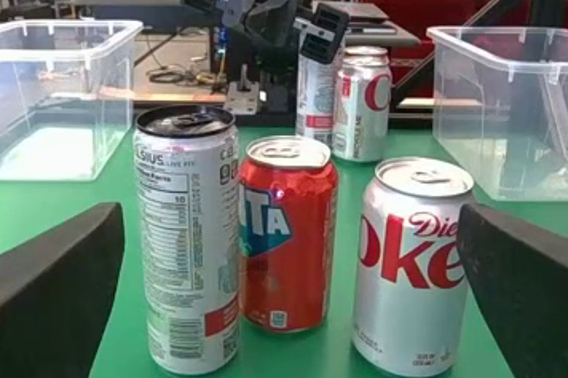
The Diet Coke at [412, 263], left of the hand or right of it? right
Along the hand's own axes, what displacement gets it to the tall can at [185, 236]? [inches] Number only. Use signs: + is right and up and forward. [-1.7, -3.5, 5.5]
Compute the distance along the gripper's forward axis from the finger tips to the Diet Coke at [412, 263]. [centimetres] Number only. 14.1
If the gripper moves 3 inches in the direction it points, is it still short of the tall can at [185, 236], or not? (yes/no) Yes
